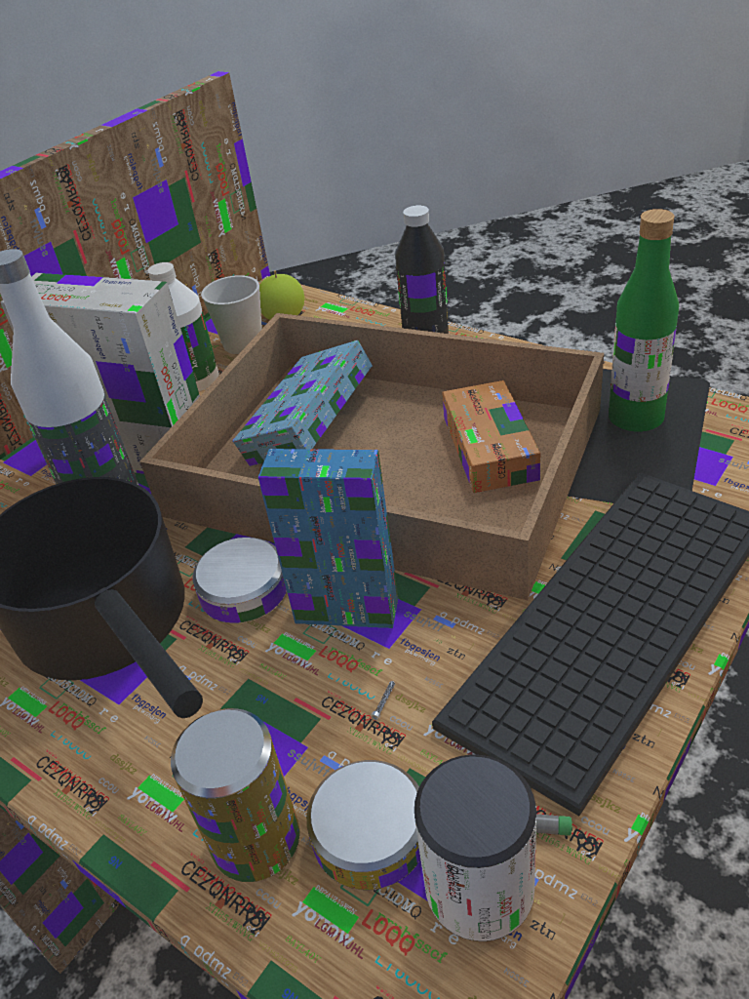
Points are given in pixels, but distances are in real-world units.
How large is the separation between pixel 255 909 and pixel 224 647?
0.793 feet

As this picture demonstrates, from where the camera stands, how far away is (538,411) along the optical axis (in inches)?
39.40

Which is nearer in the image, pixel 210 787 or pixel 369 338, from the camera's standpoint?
pixel 210 787

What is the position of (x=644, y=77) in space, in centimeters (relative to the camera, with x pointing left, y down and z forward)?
(-99.5, -155.6, 326.0)

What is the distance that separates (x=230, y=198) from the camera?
1.228 meters

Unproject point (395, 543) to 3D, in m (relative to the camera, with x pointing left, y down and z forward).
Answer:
(-0.019, 0.041, 0.817)

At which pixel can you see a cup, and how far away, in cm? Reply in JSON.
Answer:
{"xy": [234, 315], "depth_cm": 112.4}

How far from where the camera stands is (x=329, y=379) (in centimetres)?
97.5

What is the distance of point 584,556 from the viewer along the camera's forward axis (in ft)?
2.642

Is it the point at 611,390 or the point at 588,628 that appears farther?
the point at 611,390

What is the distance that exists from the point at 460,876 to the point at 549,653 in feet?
0.810

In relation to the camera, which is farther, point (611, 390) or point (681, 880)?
point (681, 880)

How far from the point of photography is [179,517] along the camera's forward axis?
925mm

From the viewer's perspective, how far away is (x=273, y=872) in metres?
0.623

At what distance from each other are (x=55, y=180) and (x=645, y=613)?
787 mm

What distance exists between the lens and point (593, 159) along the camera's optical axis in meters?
3.405

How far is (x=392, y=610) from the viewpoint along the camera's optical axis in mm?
783

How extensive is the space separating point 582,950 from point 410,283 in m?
0.759

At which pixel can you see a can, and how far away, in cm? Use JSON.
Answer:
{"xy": [239, 580], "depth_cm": 80.5}
